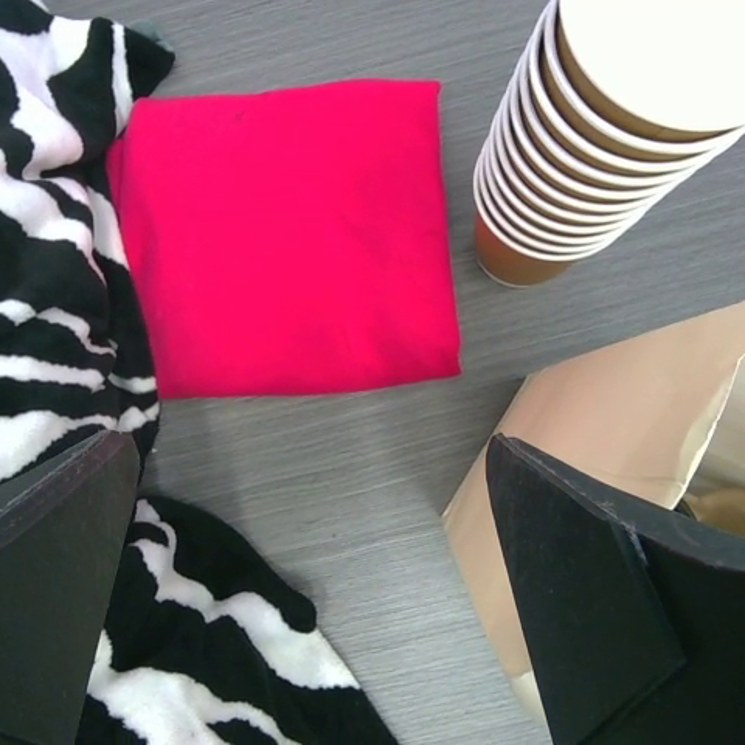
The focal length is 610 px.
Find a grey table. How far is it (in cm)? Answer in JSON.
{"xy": [340, 466], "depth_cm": 40.6}
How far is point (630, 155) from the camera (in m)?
0.222
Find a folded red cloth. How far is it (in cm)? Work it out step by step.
Position in the image: (292, 233)
Edge pixels: (128, 254), (447, 228)
Size in pixels = √((447 - 128)² + (254 - 228)²) = 320 px
Physical size ≈ 22.0 cm
Depth = focal length × physical size / size in pixels = 610 × 22.0 / 320 = 41.9 cm
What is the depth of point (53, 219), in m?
0.348
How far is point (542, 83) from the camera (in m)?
0.229
